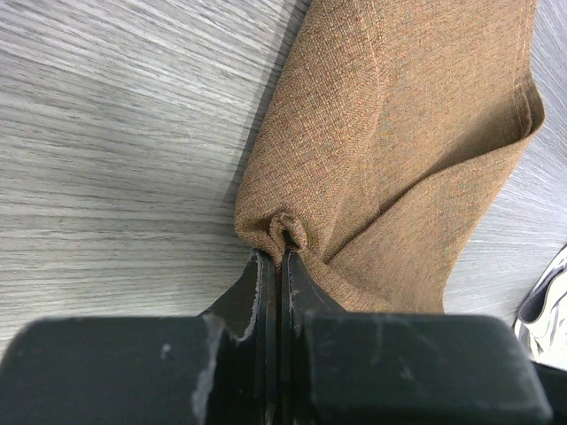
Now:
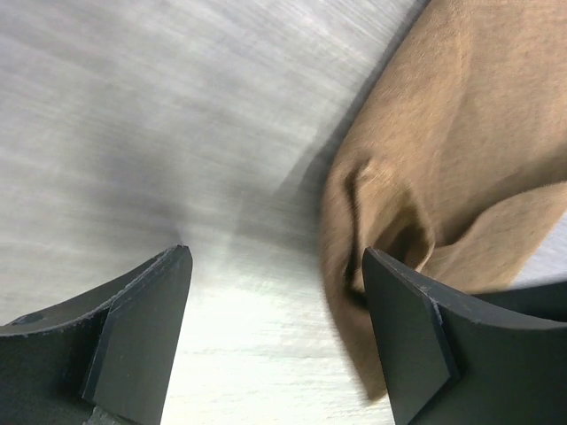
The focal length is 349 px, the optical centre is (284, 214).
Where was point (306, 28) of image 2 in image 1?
[165, 90]
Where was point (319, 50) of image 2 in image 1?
[189, 113]
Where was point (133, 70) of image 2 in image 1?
out of view
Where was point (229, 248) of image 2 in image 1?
hidden
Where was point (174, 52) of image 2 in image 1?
out of view
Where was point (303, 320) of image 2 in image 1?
hidden
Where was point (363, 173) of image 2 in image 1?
moved
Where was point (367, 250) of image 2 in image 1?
on the gripper
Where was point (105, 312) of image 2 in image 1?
on the gripper
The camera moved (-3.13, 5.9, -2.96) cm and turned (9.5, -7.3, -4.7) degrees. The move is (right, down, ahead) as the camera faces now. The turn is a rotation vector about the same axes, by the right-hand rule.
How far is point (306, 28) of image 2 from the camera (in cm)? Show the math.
Same point in image 1: (165, 90)
Lens distortion: small
With the camera's turn undone = (165, 90) rotated by (-9.5, 7.3, 4.7) degrees = (224, 148)
Shift in y = 148 - 28 = 120 px
Pixels from centre = 148 - 214 = -66 px
Depth = (focal length * move down - pixels from centre * move ahead) / shift = (349 * 5.9 - (-66) * (-2.96)) / 120 = (2059.1 - 195.36) / 120 = 1863.74 / 120 = 15.5 cm
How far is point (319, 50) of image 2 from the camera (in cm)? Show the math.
Same point in image 1: (189, 113)
Lens distortion: small
With the camera's turn undone = (189, 113) rotated by (-9.5, 7.3, 4.7) degrees = (244, 170)
Shift in y = 170 - 50 = 120 px
Pixels from centre = 170 - 214 = -44 px
Depth = (focal length * move down - pixels from centre * move ahead) / shift = (349 * 5.9 - (-44) * (-2.96)) / 120 = (2059.1 - 130.24) / 120 = 1928.86 / 120 = 16.1 cm
